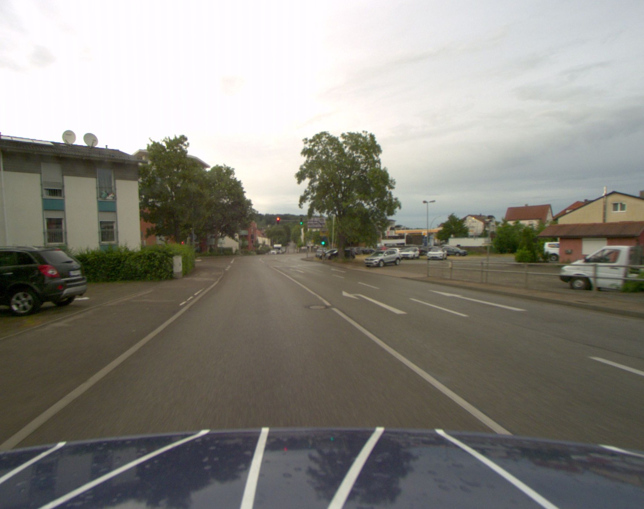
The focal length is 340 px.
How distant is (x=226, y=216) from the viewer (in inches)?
2240

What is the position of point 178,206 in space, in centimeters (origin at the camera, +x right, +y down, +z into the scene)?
(-1204, -401, 2667)

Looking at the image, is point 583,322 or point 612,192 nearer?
point 583,322

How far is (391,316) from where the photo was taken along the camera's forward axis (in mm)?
8971

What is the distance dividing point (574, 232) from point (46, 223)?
122 feet

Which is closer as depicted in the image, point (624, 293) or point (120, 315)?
point (120, 315)

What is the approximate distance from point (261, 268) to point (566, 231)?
24587 millimetres

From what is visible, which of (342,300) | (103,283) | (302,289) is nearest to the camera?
(342,300)

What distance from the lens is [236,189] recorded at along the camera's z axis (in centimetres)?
5791

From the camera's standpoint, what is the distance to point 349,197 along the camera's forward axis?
4145cm

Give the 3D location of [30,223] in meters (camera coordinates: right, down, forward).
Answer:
(-16.92, -1.84, 17.21)

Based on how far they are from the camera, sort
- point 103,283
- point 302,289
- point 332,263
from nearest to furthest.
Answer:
point 302,289 → point 103,283 → point 332,263

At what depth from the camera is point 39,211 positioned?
1749 centimetres

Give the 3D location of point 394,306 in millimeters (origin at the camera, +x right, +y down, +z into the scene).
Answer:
(2020, 1538, 10456)

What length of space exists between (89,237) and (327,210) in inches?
1093

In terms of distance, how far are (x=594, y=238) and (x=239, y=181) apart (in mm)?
44852

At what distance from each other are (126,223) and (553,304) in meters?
22.3

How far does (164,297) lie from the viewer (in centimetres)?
1142

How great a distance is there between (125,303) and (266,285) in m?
7.02

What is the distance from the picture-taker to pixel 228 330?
279 inches

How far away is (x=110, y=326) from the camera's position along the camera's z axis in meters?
6.89

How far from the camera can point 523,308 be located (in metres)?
10.3

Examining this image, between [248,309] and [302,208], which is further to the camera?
[302,208]
